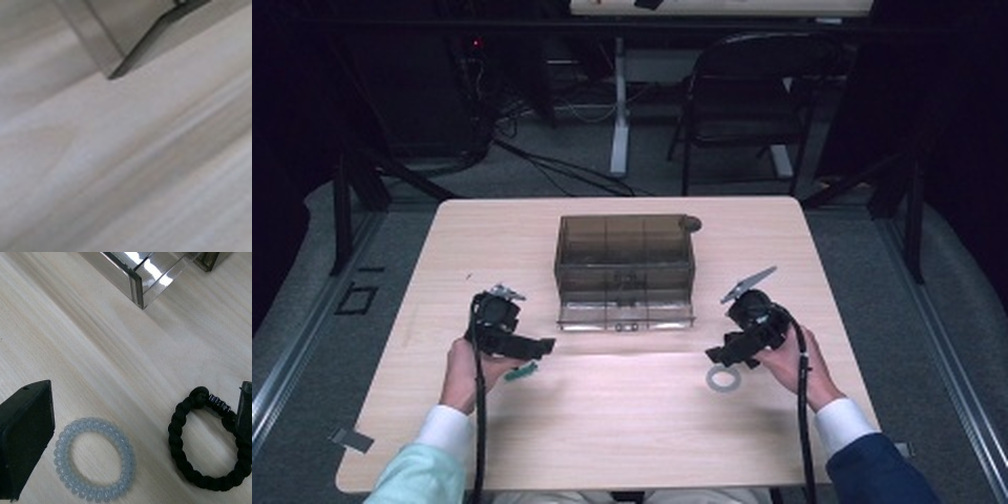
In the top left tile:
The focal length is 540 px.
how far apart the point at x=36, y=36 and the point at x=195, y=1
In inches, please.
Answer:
2.8
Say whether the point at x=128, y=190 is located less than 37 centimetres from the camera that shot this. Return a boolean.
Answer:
true
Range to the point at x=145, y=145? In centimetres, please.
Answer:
16.9
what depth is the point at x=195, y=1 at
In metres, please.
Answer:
0.112
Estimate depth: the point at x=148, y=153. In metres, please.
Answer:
0.168
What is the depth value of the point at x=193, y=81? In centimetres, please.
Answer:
18.2
